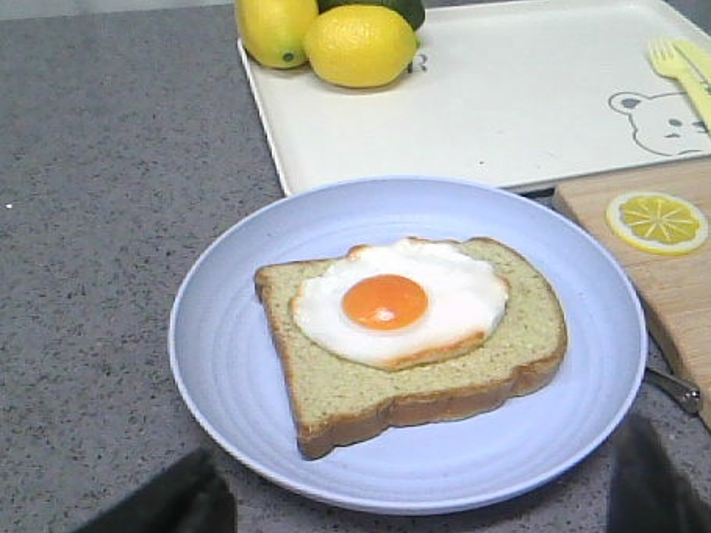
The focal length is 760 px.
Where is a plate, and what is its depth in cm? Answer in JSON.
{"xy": [435, 468], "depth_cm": 33.2}
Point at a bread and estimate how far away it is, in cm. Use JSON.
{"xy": [341, 400], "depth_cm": 33.2}
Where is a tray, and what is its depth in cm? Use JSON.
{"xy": [522, 96], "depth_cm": 58.4}
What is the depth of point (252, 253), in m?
0.407
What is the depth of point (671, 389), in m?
0.374
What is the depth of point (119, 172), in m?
0.490
